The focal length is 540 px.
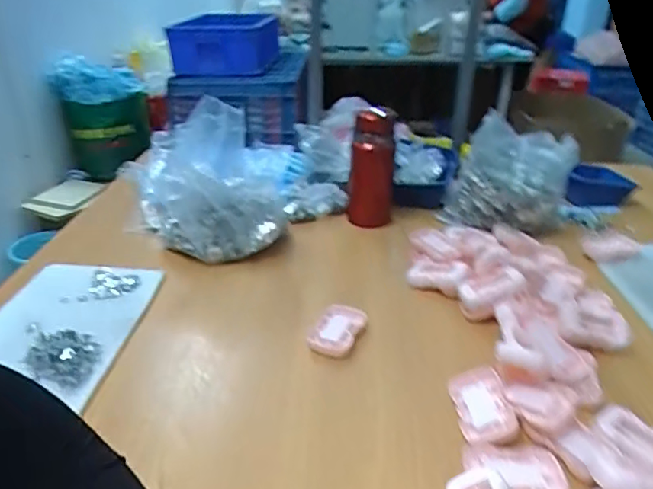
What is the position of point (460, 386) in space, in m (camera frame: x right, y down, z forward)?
(0.151, 0.161, 0.612)

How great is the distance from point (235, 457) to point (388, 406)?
0.182 m

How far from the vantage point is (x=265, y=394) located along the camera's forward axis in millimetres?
621

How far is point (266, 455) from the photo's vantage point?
53.2 cm

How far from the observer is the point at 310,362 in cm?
67.6

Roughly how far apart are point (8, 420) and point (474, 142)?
35.98 inches

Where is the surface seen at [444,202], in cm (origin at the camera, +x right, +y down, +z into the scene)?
(23.4, -8.3, 107.4)

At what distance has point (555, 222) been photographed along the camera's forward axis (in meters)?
1.095

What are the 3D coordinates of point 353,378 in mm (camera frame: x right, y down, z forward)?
(33, 162, 656)

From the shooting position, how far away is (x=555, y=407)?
559 mm

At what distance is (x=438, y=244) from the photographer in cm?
92.5

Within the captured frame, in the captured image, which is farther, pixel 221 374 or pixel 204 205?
pixel 204 205

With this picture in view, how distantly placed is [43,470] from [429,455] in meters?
0.413

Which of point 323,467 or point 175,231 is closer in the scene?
point 323,467

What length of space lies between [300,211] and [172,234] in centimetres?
25.0

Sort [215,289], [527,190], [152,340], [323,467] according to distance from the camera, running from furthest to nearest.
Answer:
1. [527,190]
2. [215,289]
3. [152,340]
4. [323,467]

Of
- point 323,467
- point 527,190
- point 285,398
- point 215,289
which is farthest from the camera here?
point 527,190

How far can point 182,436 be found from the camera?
558mm

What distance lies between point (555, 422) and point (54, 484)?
469 mm

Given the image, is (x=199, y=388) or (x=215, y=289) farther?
(x=215, y=289)

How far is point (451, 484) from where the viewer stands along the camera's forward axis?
1.561 feet

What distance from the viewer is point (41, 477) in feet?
0.756

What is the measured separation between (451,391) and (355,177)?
533 millimetres
